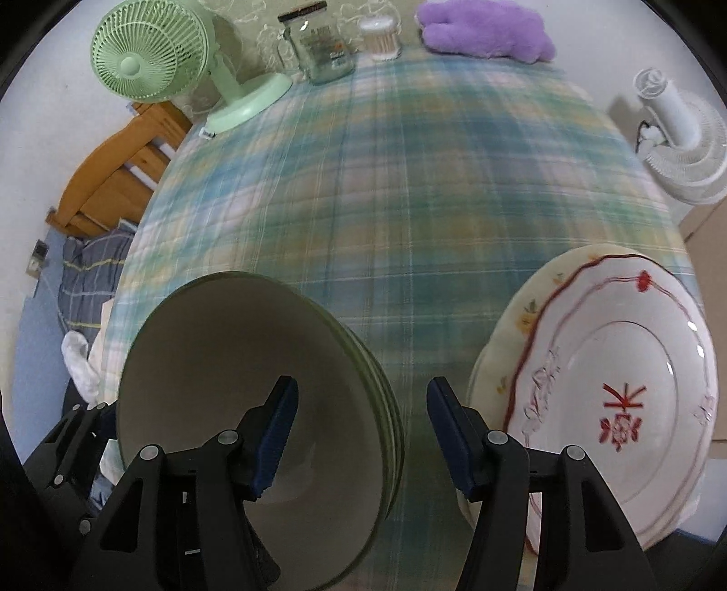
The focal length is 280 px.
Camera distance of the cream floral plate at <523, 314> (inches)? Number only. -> 4.8
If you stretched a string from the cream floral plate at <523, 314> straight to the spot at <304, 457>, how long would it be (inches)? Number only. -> 5.0
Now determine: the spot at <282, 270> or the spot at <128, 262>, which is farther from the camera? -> spot at <128, 262>
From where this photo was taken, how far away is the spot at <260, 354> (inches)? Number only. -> 4.8
